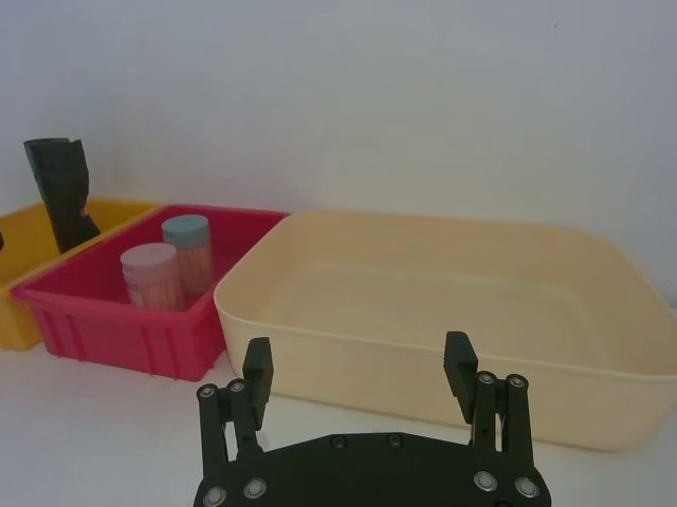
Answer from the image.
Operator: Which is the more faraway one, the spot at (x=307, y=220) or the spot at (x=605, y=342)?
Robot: The spot at (x=307, y=220)
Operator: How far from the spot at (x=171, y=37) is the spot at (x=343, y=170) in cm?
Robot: Around 25.6 cm
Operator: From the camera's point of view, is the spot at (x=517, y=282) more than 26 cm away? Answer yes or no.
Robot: Yes
